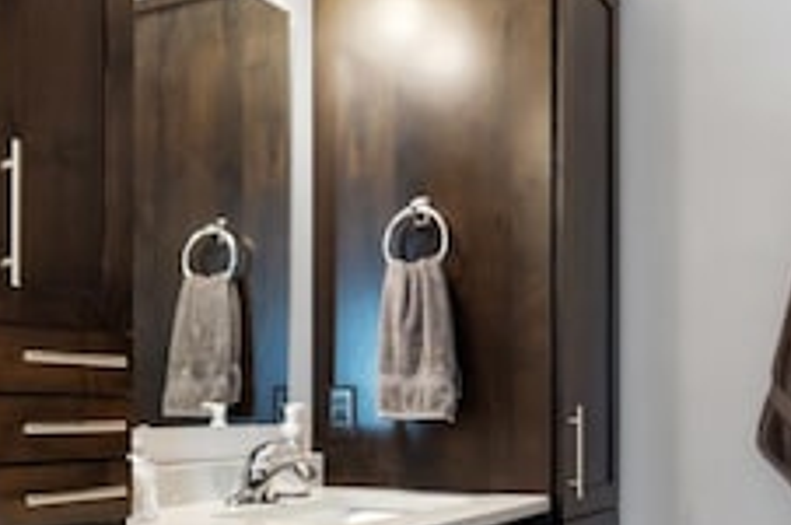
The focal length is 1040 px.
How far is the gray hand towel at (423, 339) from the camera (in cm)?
229.1
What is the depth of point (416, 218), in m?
2.355
